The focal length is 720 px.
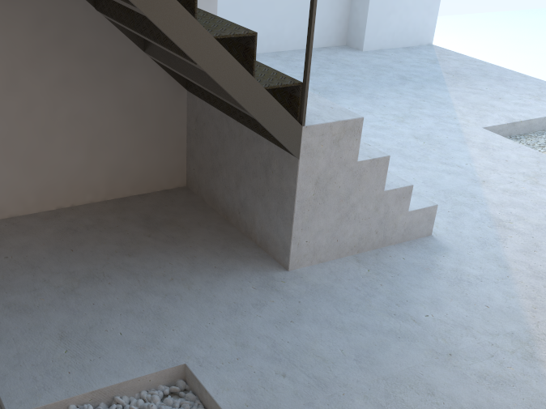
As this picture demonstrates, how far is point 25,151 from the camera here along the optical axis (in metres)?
3.76

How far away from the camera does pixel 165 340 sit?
2917 millimetres

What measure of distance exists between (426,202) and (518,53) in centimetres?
863

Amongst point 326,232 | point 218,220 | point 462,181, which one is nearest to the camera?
point 326,232

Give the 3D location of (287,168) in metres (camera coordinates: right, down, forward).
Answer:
(0.07, -0.16, 3.37)

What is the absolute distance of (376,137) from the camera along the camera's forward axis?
17.8ft

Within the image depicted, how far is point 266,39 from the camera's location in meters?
7.51

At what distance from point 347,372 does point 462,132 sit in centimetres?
327

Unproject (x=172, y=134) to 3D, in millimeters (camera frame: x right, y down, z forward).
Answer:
(-584, -403, 4198)

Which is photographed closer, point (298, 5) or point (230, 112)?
point (230, 112)

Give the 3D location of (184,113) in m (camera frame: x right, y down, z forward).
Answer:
(-0.51, -0.52, 4.19)

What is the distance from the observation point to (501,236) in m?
4.04

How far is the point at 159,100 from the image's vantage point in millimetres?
4074

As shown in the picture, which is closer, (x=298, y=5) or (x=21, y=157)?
(x=21, y=157)

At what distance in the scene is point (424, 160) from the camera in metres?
5.03

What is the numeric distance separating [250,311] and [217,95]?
98cm

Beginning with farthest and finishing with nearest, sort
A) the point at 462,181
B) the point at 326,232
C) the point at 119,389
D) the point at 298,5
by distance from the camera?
the point at 298,5
the point at 462,181
the point at 326,232
the point at 119,389

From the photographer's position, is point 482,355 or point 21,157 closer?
point 482,355

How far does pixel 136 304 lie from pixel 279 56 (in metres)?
4.76

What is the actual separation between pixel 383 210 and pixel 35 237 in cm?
180

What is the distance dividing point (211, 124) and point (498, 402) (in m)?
2.10

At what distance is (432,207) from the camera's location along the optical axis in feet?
12.8

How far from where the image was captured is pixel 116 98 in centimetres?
393
